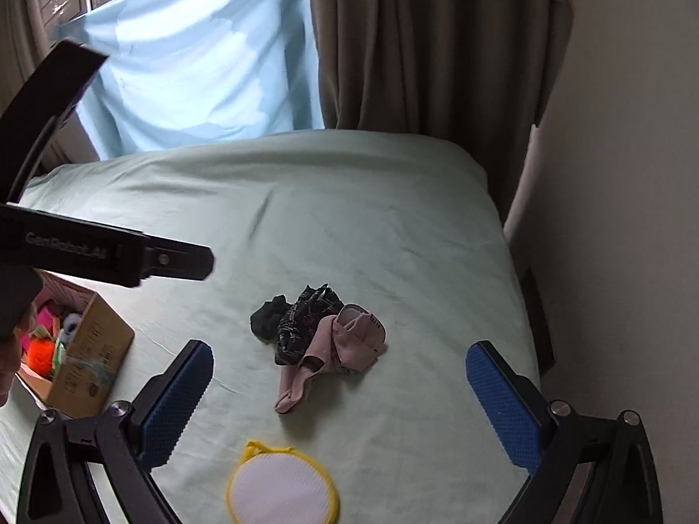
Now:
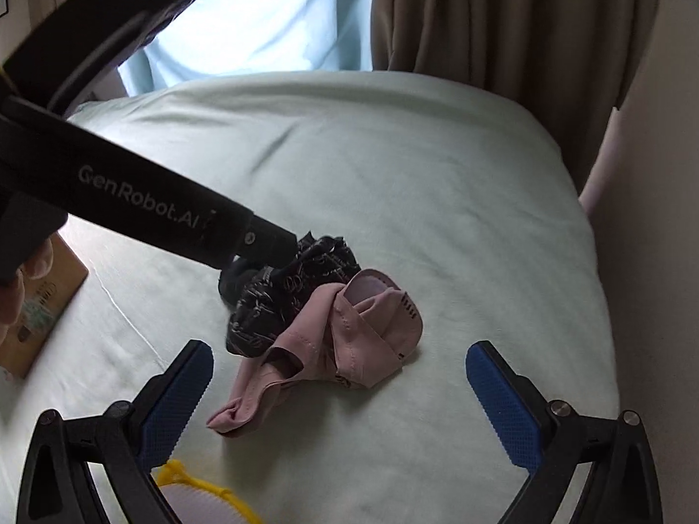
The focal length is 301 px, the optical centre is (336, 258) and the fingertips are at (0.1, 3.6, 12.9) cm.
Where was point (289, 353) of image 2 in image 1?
[315, 358]
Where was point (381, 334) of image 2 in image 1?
[362, 339]
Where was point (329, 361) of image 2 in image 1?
[335, 359]
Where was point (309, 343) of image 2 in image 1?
[324, 350]
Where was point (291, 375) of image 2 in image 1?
[317, 370]
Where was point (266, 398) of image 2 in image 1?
[305, 386]
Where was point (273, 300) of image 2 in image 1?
[299, 331]
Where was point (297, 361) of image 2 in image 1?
[318, 362]
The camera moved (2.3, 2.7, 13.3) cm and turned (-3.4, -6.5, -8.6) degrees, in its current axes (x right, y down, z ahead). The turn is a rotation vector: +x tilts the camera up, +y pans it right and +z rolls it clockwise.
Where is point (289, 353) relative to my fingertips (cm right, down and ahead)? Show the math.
Same point in image 1: (315, 358)
Lens distortion: small
Without the rotation = (315, 358) rotated by (3.4, 6.5, 8.6) degrees = (336, 337)
Shift in x = 336 - 289 = 47 px
Pixels from centre = 336 - 336 = 0 px
Depth = (focal length * move right - pixels from centre * move ahead) / shift = (301 * 2.3 - 0 * 13.3) / 47 = (692.3 - 0) / 47 = 692.3 / 47 = 14.7 cm
Right of the camera ≈ -2.4 cm
Down from the camera ≈ 4.9 cm
Offset = (right, down, depth) - fingertips = (-2.4, 4.9, 14.7) - (0.1, 3.6, 12.9) = (-2.5, 1.3, 1.8) cm
Between the fingers? maybe
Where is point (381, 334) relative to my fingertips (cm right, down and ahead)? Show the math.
Same point in image 1: (362, 339)
Lens distortion: small
Without the rotation = (362, 339) rotated by (3.4, 6.5, 8.6) degrees = (385, 327)
Shift in y = 327 - 334 = -7 px, too small to triangulate
Estimated depth ≈ 16.6 cm
Right of the camera ≈ 2.6 cm
Down from the camera ≈ 4.3 cm
Offset = (right, down, depth) - fingertips = (2.6, 4.3, 16.6) - (0.1, 3.6, 12.9) = (2.5, 0.7, 3.7) cm
Between the fingers? no
